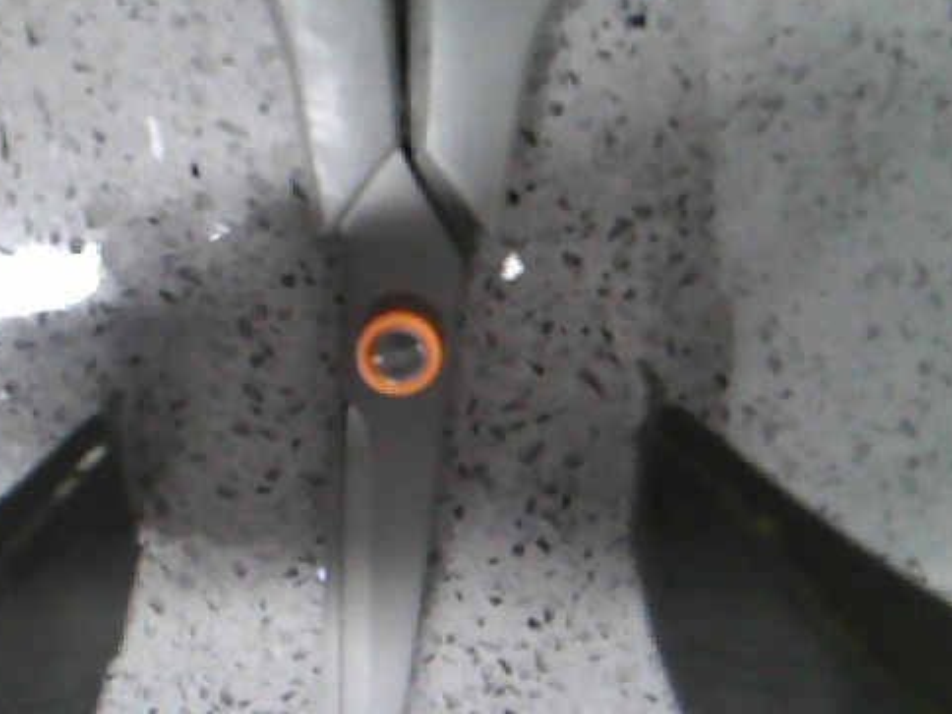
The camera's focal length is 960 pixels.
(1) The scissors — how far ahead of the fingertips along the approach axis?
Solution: 1.4 centimetres ahead.
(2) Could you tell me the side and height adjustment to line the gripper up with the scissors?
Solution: Move 0.2 centimetres right and 5.3 centimetres up.
